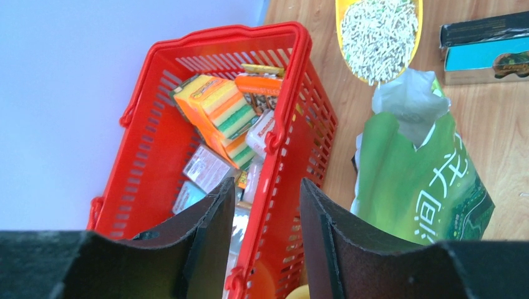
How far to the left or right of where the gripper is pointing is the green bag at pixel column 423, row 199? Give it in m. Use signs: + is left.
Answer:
-0.142
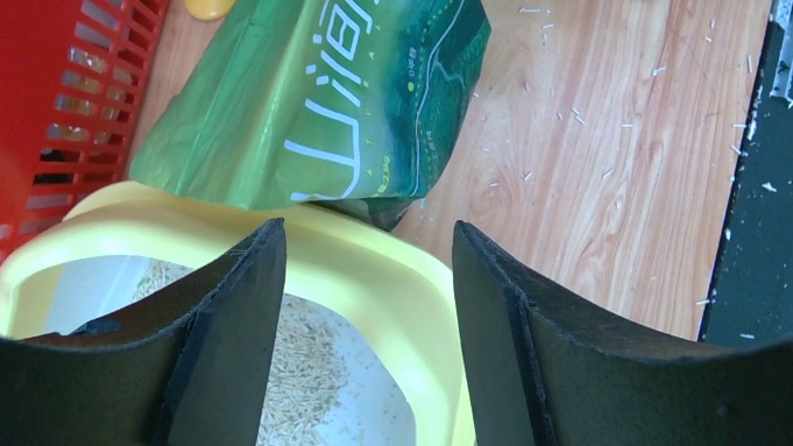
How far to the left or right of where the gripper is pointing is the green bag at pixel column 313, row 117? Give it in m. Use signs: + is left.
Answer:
+0.022
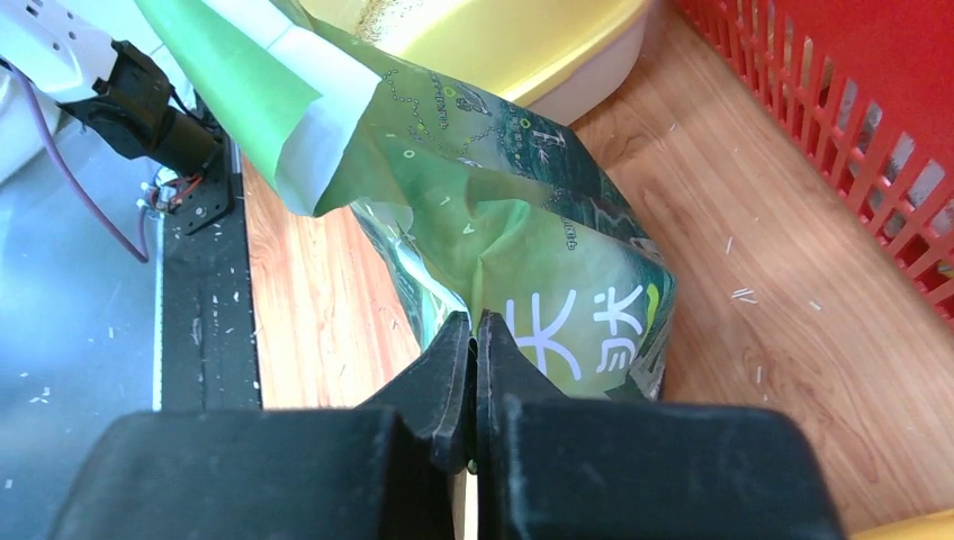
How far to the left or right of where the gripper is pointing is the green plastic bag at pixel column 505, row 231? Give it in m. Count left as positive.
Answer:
-0.016
